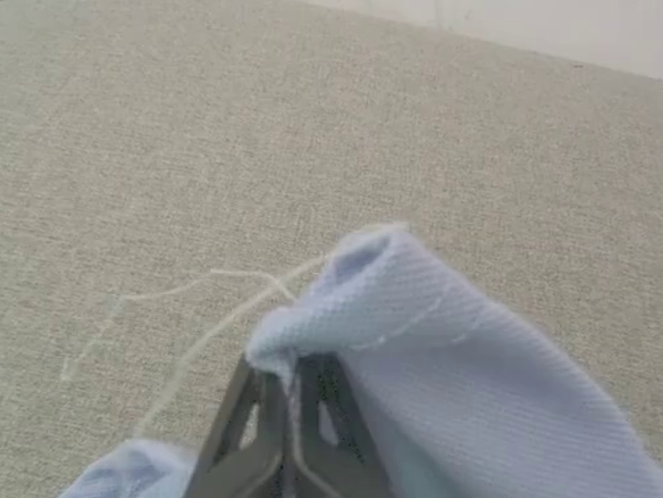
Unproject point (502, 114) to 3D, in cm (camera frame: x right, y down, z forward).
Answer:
(8.8, -7.0, 34.5)

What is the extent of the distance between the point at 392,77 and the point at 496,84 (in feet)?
0.20

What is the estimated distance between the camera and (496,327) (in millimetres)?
94

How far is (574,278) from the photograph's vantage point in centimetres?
25.6

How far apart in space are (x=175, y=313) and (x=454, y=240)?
0.11 meters

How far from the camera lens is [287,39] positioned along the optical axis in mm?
386

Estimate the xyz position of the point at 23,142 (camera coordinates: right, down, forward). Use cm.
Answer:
(-14.0, -4.8, 29.2)

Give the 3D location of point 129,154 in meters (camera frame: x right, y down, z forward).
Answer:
(-0.090, -0.041, 0.287)

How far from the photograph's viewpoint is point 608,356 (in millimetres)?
231

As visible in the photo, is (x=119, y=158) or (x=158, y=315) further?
(x=119, y=158)

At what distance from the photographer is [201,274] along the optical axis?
0.24 meters

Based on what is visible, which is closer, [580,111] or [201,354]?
[201,354]

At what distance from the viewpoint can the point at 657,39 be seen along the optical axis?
551 millimetres

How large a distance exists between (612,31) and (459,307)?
0.54 meters

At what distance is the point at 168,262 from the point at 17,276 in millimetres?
54

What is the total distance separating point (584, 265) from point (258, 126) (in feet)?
0.52

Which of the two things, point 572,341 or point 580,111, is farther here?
point 580,111

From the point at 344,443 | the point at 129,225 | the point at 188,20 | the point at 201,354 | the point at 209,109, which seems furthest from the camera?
the point at 188,20

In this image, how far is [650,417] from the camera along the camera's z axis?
21.6cm

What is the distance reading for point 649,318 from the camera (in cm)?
24.7

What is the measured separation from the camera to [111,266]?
9.41 inches

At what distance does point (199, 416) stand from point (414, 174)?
0.488 ft

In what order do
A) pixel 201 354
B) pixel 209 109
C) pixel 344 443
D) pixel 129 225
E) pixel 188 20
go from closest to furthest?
1. pixel 344 443
2. pixel 201 354
3. pixel 129 225
4. pixel 209 109
5. pixel 188 20
